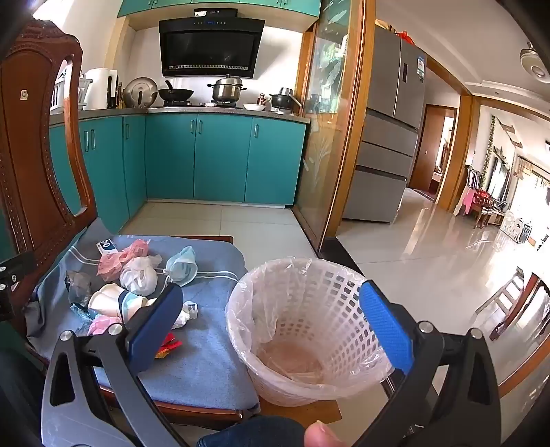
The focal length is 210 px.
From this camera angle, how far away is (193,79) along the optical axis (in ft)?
5.093

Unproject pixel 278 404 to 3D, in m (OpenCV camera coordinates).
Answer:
(0.011, 0.310, 0.264)

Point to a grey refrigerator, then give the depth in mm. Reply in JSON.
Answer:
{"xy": [388, 138], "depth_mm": 1484}

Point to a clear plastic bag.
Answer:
(303,330)

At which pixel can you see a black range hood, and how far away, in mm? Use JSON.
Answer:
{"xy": [210, 48], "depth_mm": 1318}

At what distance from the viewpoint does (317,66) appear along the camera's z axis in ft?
4.468

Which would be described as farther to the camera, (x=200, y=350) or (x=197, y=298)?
(x=197, y=298)

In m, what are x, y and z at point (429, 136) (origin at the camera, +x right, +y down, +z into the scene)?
(3.544, -1.953, 3.494)

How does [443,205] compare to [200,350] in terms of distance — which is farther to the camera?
[443,205]

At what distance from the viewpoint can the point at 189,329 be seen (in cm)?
28.0

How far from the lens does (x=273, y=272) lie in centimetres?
37.8

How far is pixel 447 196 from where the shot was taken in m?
2.968

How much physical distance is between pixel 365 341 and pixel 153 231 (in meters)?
1.332

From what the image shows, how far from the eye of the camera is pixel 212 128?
4.627 ft

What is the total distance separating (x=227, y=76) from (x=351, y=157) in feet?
4.104

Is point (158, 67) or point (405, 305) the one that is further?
point (158, 67)

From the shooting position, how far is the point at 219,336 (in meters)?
0.277

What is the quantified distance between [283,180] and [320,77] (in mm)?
914

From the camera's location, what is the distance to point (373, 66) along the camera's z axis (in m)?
1.179

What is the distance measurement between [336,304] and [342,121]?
38.62 inches
